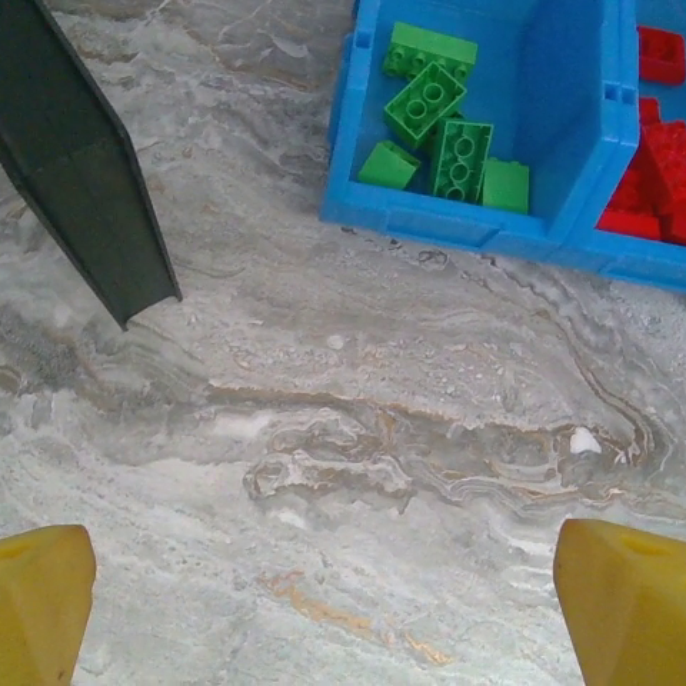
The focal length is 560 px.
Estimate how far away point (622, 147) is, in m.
0.304
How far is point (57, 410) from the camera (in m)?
0.344
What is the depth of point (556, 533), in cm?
35.6
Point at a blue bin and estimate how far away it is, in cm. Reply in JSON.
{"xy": [553, 79], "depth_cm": 37.5}
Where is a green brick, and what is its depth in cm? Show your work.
Location: (390, 167)
Edges: (369, 158), (408, 182)
Span in the image = sqrt((408 - 369)**2 + (182 - 158)**2) = 46 px
Real span ~ 3.1 cm
Distance = focal length * real span / span in the image = 560 * 3.1 / 46 = 37.7 cm
